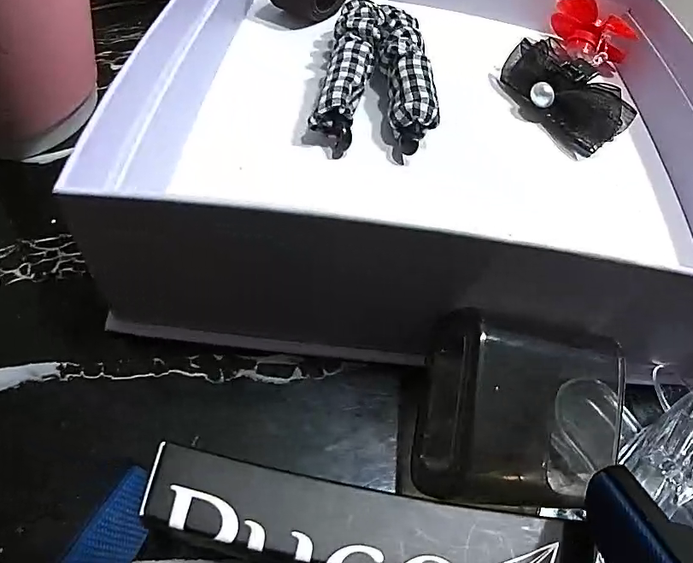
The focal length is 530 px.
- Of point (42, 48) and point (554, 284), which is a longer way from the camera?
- point (42, 48)
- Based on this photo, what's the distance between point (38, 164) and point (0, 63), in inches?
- about 2.0 inches
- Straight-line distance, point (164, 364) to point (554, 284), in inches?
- about 4.2 inches
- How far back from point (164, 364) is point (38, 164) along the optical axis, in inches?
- about 1.5 inches
